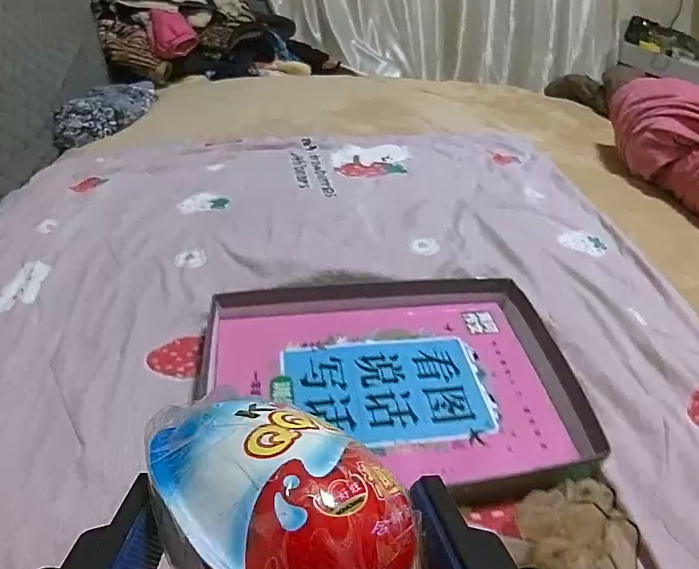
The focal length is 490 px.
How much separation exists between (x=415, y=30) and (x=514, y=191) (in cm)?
198.8

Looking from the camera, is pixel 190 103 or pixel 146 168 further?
pixel 190 103

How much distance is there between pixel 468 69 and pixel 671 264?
88.53 inches

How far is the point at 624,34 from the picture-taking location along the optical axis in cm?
254.7

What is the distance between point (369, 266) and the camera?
0.54 metres

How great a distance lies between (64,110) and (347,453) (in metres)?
1.31

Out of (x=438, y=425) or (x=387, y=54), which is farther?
(x=387, y=54)

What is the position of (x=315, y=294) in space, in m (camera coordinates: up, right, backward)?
(-0.010, -0.033, -0.481)

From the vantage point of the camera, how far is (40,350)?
416 millimetres

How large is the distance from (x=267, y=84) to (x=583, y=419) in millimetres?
1355

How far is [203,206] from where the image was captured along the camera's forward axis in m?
0.66

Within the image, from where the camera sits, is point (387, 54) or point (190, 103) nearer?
point (190, 103)

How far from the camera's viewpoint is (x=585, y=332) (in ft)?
1.56

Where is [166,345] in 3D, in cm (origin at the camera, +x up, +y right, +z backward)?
(-5.5, -17.1, -43.8)

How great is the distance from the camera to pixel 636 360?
0.45 m

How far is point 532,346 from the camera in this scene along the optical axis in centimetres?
44.8

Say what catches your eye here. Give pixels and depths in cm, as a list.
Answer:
- bed (23,381): 37.9 cm

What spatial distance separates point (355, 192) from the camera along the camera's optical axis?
2.308 ft
